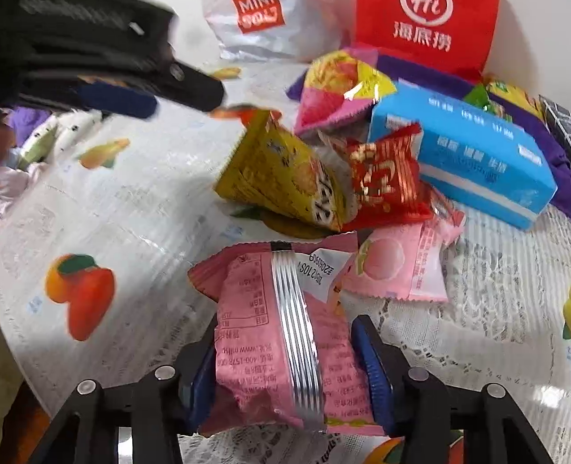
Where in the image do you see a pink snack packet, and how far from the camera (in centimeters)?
(250,339), 8.3 centimeters

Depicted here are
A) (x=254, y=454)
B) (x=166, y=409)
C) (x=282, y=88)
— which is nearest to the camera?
(x=166, y=409)

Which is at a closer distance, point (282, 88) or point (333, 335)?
point (333, 335)

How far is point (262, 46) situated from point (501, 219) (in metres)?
0.452

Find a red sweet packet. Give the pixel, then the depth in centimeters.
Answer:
(385, 178), 14.5 centimeters

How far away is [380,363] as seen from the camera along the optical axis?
0.076m

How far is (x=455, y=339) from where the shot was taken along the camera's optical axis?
117mm

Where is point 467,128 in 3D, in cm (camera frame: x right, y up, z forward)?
(13.0, 7.7, 15.8)

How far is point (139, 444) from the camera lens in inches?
1.67

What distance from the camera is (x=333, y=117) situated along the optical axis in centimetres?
21.5

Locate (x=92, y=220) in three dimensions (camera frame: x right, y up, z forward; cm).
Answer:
(-15.9, 1.2, 18.7)

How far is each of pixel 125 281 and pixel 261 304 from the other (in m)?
0.111

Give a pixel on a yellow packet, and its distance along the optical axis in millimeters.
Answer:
(286, 178), 154 millimeters

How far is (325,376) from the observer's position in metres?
0.080

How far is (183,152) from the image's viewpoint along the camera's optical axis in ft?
0.790

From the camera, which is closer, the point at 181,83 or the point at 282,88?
the point at 181,83

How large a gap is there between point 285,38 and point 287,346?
0.477 metres

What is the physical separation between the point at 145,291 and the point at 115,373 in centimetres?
5.3

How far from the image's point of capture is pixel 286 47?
0.403 metres

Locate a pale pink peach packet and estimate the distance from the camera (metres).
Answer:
[398, 268], 0.127 metres

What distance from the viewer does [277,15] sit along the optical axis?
1.160 feet
